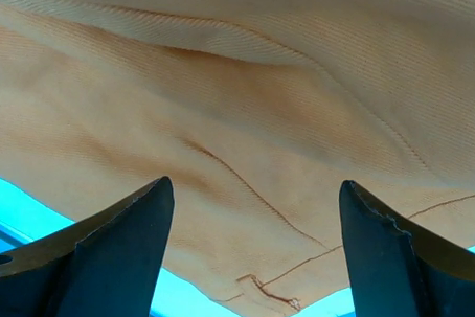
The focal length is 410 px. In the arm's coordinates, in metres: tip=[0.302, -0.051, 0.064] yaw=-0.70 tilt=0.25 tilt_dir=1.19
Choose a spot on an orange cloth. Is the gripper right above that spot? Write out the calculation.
Orange cloth: at (262, 46)
Where the gripper would land: (262, 143)
Offset right in the picture ~ 0.000 m
Offset up in the picture ~ 0.045 m
Picture right, in the arm's axes = (cos(yaw), sin(yaw)) = (cos(-0.70), sin(-0.70)) = (0.765, -0.644)
Picture up, in the arm's axes = (-sin(yaw), cos(yaw)) = (0.644, 0.765)
Move = offset right * picture right + offset up * picture up = 0.000 * (0.765, -0.644) + 0.045 * (0.644, 0.765) = (0.029, 0.034) m
Goal = tip + move = (0.302, -0.051) + (0.029, 0.034) = (0.331, -0.017) m
Distance to move = sqrt(0.029**2 + 0.034**2) = 0.045 m
Lined up (within 0.02 m)? 0.045 >= 0.02, so no
